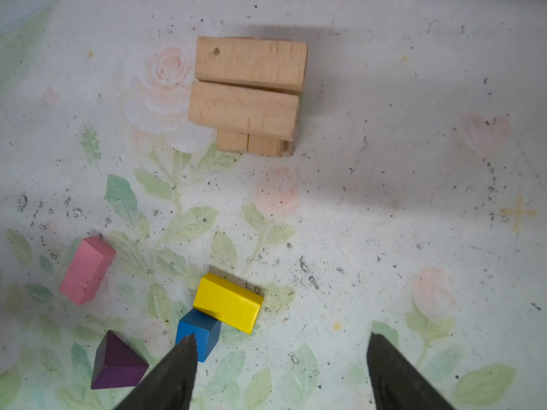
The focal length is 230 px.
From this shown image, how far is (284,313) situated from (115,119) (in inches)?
9.73

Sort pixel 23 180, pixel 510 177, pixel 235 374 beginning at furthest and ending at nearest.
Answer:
1. pixel 23 180
2. pixel 235 374
3. pixel 510 177

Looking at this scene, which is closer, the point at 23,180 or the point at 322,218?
the point at 322,218

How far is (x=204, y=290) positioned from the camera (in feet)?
0.698

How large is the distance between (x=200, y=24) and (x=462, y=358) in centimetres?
36.6

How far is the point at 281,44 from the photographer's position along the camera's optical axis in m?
0.150

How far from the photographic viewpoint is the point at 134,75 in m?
0.237

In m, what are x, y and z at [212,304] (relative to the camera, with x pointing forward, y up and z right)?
(0.212, -0.087, -0.056)

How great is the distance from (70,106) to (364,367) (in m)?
0.379

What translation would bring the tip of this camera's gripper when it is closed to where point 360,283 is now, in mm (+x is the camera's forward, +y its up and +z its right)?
(110, -12, 76)

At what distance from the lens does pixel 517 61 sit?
17.8 cm

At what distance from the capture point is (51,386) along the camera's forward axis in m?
0.266

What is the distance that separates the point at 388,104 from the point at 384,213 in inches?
3.40

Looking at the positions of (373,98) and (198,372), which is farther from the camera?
(198,372)

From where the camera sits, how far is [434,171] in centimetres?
18.9

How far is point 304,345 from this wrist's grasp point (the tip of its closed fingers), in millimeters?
142

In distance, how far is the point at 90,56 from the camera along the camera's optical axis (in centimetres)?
24.6

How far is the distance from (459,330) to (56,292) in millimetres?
409

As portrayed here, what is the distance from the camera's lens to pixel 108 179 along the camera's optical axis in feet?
0.804

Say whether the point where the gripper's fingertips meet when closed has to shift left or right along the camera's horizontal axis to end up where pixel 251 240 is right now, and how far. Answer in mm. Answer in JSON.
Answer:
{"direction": "left", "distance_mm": 23}

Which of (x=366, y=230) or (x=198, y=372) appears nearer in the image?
(x=366, y=230)

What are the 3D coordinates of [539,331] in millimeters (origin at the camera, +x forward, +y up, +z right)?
(176, -98, 221)

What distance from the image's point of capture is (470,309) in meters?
0.186

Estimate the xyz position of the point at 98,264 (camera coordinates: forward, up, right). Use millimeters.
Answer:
(232, -56, -172)

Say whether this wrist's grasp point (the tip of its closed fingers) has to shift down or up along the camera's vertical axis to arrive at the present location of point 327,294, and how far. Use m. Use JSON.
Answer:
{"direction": "down", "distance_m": 0.023}

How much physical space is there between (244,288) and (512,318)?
0.764 ft

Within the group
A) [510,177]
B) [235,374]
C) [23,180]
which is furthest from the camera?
[23,180]
